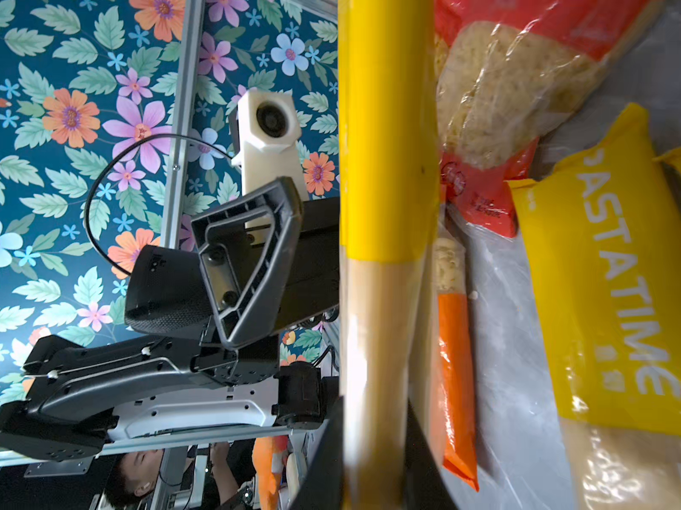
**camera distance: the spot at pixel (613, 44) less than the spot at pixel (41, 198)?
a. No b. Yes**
b.

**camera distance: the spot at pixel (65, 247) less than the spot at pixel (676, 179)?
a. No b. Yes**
a.

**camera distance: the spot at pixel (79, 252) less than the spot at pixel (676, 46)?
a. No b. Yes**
a.

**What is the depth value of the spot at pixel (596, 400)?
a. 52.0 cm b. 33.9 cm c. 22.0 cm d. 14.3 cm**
d.

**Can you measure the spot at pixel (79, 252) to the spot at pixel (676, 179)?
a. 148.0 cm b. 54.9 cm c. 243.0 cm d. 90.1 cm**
d.

